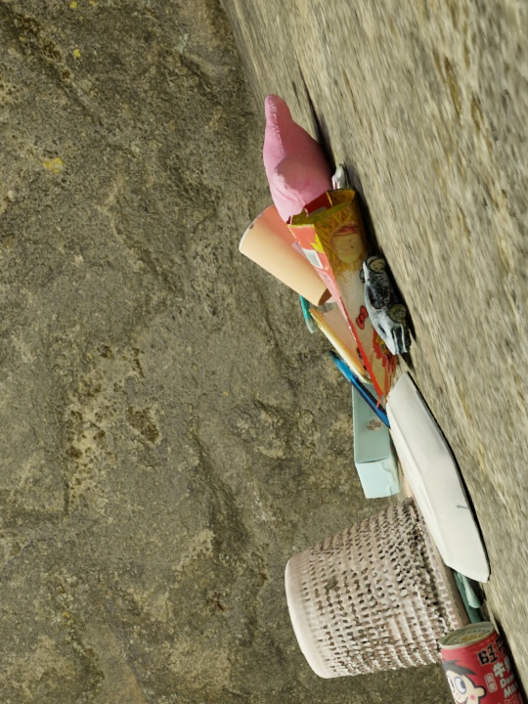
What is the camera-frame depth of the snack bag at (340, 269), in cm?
91.9
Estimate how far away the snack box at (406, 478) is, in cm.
120.4
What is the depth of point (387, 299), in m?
0.820
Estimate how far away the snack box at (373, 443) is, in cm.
126.4
